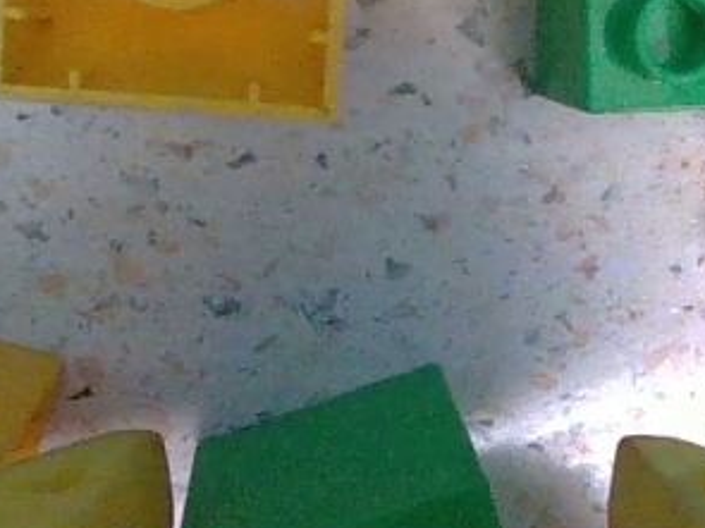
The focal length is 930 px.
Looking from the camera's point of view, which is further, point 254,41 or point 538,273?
point 538,273

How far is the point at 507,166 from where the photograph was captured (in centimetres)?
11.1

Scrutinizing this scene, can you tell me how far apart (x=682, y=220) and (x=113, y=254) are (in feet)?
0.227

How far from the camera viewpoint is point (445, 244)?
0.372 ft

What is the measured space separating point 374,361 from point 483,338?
14mm

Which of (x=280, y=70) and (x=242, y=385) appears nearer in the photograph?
(x=280, y=70)

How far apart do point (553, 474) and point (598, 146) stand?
0.140 ft

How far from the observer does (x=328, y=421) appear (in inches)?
4.42

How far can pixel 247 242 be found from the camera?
0.112 meters

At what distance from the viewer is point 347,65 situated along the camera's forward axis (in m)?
0.107

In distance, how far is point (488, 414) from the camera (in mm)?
120

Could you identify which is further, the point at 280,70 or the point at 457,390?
the point at 457,390

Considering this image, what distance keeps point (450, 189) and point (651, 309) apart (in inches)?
1.19

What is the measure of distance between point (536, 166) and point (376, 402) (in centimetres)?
3.4

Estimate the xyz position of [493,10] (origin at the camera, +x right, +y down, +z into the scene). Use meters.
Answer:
(0.017, -0.030, 0.106)

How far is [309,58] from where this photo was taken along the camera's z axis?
9.1cm

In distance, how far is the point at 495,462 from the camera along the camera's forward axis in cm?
12.2

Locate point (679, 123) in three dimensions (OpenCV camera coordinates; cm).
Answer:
(4.0, -1.7, 11.1)

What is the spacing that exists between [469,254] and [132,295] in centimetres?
4.1

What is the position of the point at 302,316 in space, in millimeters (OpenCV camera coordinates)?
(-6, 6, 115)

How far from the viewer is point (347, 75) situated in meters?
0.107
